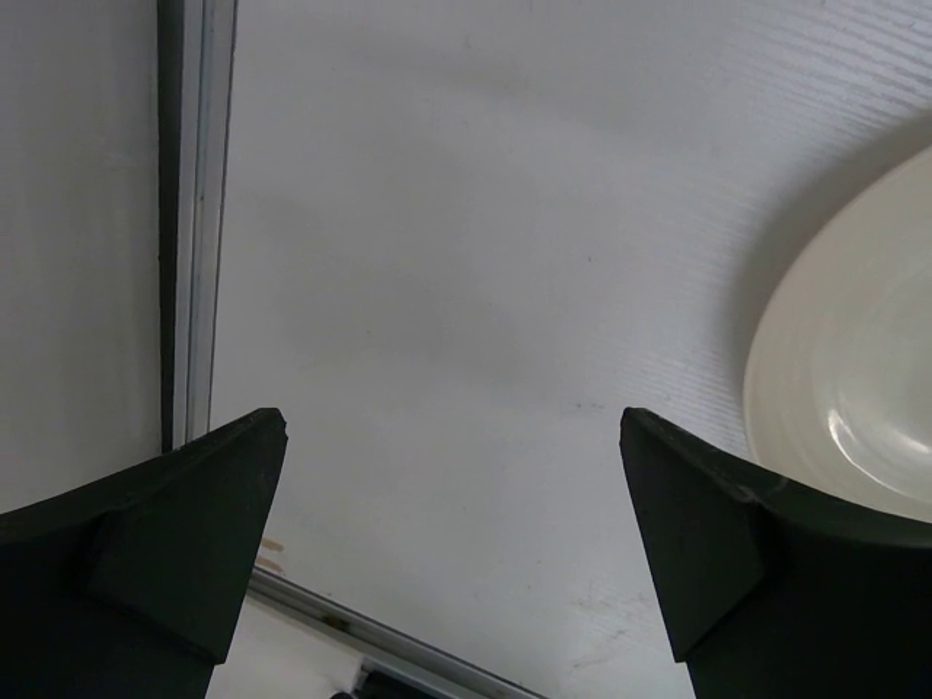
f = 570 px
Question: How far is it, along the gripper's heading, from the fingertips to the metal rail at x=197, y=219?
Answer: 17.2 centimetres

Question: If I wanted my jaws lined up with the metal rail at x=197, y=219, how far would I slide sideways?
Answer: Left: 14.2 centimetres

